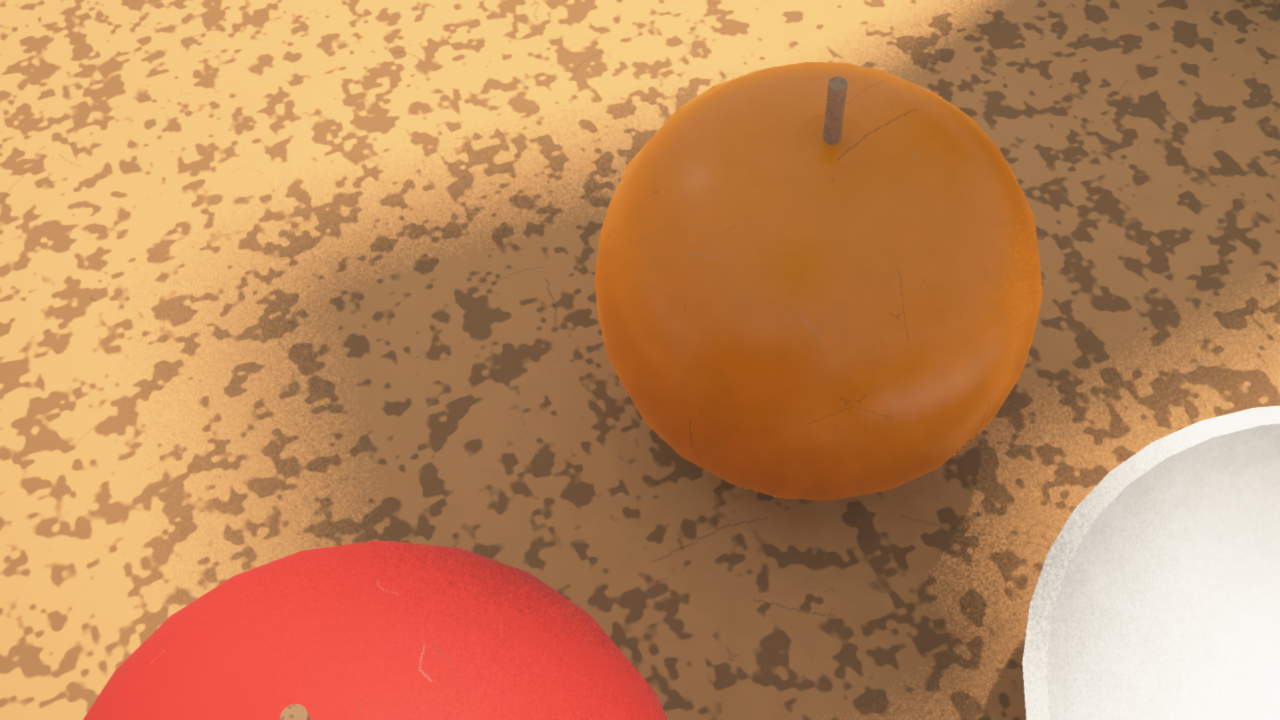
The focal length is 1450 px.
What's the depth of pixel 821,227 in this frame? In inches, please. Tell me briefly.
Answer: Its depth is about 7.5 inches.
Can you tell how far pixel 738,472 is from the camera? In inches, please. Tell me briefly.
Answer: The depth is 8.3 inches.
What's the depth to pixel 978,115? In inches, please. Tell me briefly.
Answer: The camera is 11.3 inches from pixel 978,115.
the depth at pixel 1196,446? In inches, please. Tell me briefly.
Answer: Estimated at 8.2 inches.
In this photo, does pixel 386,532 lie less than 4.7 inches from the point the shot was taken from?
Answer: no
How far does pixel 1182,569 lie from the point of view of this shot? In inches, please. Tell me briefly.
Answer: Roughly 8.5 inches from the viewpoint.
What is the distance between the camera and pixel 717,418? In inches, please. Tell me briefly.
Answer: Pixel 717,418 sits about 7.9 inches away.
